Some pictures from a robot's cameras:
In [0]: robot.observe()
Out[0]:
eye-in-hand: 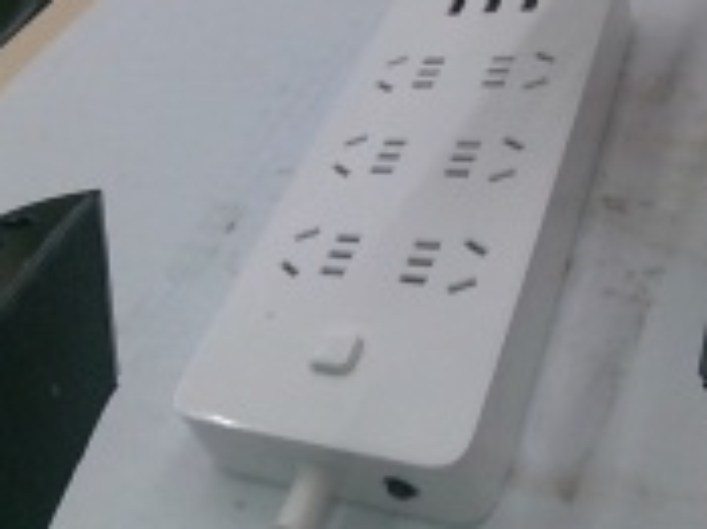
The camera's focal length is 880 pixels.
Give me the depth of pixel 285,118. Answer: 36.2 cm
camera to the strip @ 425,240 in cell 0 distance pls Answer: 24.8 cm
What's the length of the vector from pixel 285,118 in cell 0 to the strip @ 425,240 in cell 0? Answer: 13.5 cm
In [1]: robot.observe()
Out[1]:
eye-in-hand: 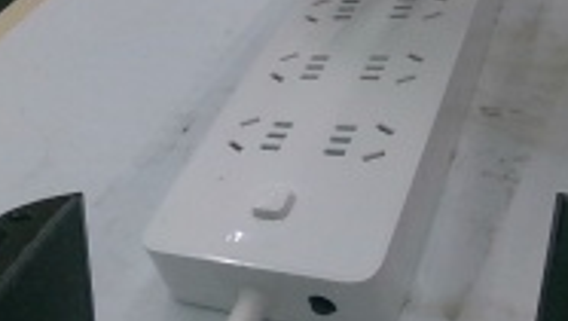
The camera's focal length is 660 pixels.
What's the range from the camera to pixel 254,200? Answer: 22.0 cm
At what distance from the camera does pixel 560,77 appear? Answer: 27.7 cm
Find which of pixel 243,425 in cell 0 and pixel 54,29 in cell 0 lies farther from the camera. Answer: pixel 54,29 in cell 0
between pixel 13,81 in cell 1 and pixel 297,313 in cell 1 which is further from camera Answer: pixel 13,81 in cell 1
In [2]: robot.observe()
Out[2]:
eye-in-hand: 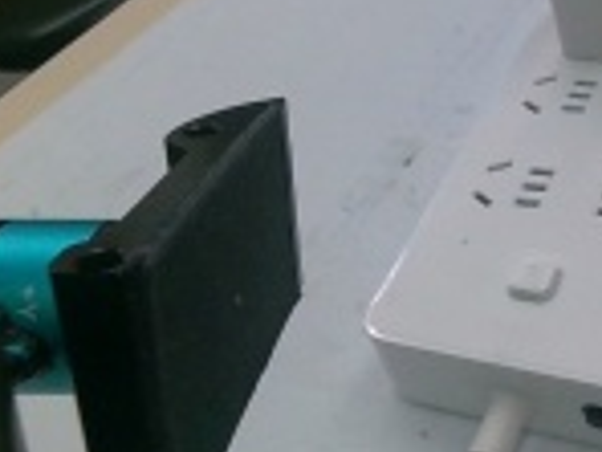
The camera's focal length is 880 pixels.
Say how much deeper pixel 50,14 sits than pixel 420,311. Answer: 90.5 cm
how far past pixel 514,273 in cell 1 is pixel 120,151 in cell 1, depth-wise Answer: 10.7 cm
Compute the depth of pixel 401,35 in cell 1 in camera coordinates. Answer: 27.6 cm
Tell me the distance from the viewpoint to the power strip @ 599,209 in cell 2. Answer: 23.3 cm
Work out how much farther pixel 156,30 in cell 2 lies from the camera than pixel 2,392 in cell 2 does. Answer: 41.0 cm
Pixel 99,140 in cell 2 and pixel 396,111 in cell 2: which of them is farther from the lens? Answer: pixel 99,140 in cell 2
